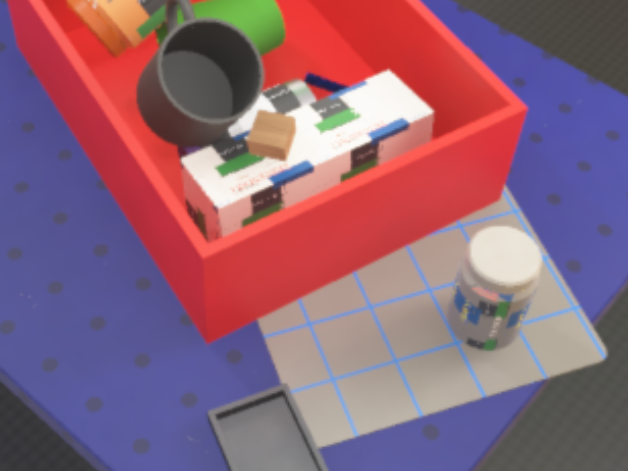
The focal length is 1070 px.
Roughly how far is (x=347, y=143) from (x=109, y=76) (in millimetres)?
279

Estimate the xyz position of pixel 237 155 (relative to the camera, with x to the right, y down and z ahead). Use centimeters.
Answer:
(-6.4, -6.6, 88.9)

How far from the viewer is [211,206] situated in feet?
2.836

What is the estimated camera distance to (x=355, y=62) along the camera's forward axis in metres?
1.064

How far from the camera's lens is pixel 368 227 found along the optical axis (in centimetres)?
87.2

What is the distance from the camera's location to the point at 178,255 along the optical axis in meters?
0.830

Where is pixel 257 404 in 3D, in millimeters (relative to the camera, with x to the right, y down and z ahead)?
(-44, 131, 831)

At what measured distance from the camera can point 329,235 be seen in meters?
0.847

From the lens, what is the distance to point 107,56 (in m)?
1.052

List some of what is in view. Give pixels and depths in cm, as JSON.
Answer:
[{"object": "box", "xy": [312, 158], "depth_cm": 88.7}, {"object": "tray", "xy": [274, 463], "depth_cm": 80.5}, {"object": "jar", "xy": [494, 288], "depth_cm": 80.6}, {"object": "mug", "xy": [198, 78], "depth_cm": 91.9}]

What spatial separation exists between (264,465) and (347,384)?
9.7cm

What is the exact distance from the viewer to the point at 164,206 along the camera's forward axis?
80.7 cm

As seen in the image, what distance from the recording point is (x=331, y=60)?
3.491 feet
